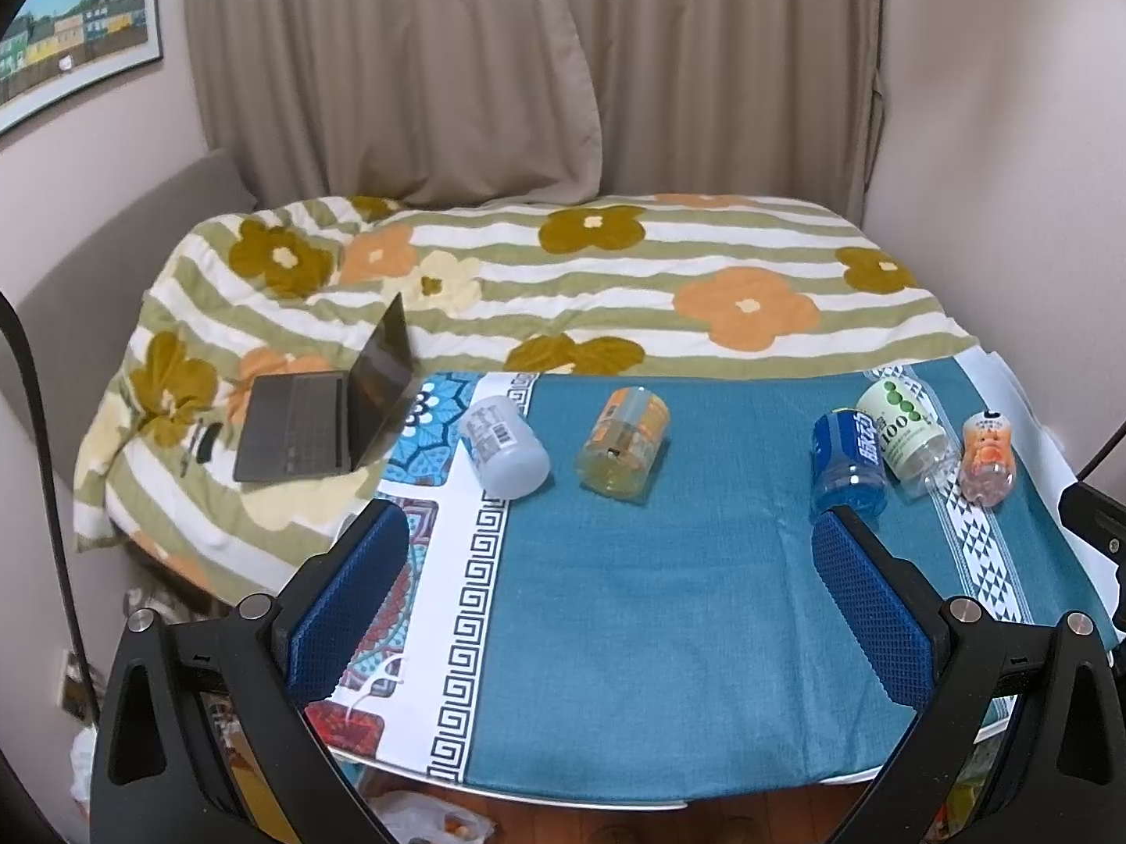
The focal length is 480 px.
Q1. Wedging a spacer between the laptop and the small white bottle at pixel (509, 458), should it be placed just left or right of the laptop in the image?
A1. right

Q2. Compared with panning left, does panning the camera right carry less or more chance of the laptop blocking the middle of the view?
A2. less

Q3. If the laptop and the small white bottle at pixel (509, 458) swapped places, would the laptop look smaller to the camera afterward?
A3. no

